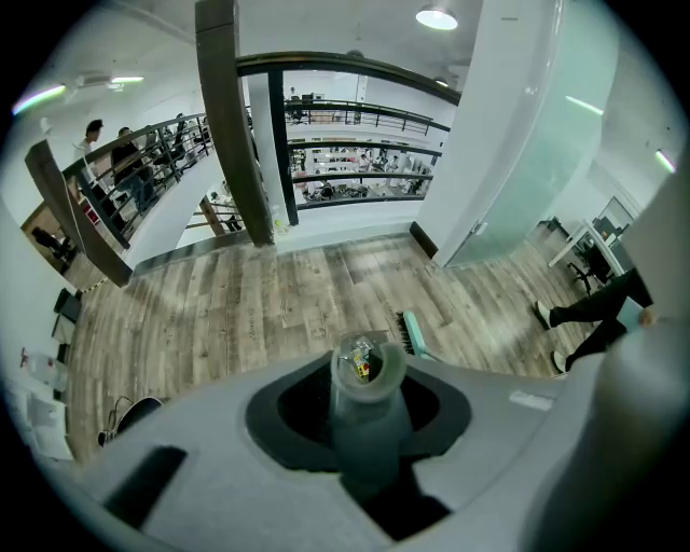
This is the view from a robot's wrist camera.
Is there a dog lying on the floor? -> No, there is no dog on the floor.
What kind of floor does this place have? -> The floor is covered in greyish-brown wood-look planks.
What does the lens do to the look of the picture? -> It is a wide fisheye view, with curved lines and dark corners.
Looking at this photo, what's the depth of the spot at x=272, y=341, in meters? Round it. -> 0.72 meters
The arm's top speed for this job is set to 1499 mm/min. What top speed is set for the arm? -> 1499 mm/min
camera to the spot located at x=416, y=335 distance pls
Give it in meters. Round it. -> 0.56 meters
